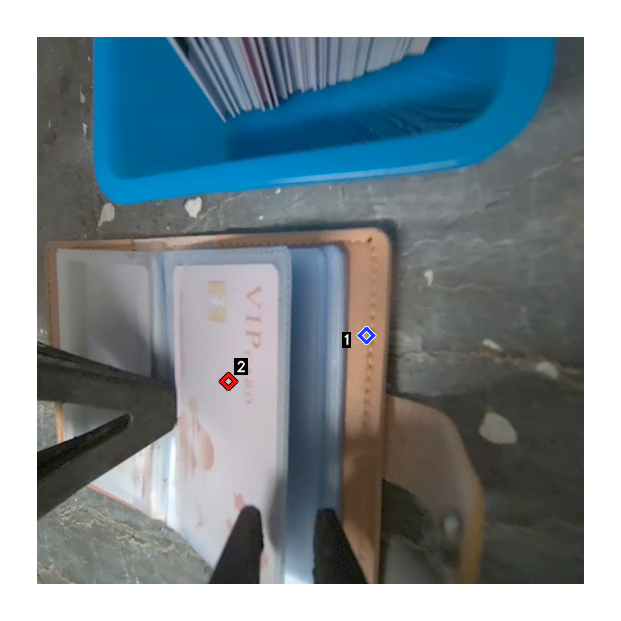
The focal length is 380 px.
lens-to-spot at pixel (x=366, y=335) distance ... 101 millimetres
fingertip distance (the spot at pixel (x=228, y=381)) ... 41 millimetres
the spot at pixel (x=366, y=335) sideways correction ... right: 19 millimetres
